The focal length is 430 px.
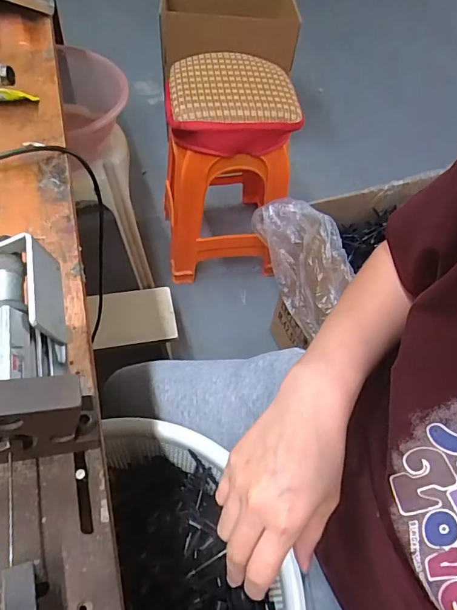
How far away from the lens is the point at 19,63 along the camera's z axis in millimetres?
595

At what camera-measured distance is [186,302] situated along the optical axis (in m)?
1.26

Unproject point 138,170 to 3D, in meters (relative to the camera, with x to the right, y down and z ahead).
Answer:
(-0.309, -0.462, 1.481)

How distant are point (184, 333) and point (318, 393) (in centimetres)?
96.4

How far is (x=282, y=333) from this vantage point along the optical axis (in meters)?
1.11

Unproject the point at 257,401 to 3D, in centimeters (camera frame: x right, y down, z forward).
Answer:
(3.2, 10.6, 47.4)

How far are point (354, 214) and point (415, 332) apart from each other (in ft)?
2.27

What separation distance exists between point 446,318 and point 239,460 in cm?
16.6

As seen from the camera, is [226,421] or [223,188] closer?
[226,421]

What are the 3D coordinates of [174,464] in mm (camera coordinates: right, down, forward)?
(-64, 192, 517)

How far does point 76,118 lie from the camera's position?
1031 mm

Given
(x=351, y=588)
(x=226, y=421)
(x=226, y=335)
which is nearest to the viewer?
(x=351, y=588)

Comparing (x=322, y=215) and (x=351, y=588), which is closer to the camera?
(x=351, y=588)

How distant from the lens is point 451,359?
263mm

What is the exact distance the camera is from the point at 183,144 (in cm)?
98.7

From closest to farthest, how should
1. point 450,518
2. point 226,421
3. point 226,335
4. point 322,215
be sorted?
point 450,518
point 226,421
point 322,215
point 226,335

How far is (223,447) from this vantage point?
1.575ft

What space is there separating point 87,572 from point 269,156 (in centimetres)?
94.2

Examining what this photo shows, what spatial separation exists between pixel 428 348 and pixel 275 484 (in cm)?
13.0

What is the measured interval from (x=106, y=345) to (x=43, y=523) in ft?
2.36

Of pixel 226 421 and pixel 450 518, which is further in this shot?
pixel 226 421

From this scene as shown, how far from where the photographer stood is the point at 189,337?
4.065 ft

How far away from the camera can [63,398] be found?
22.4 cm
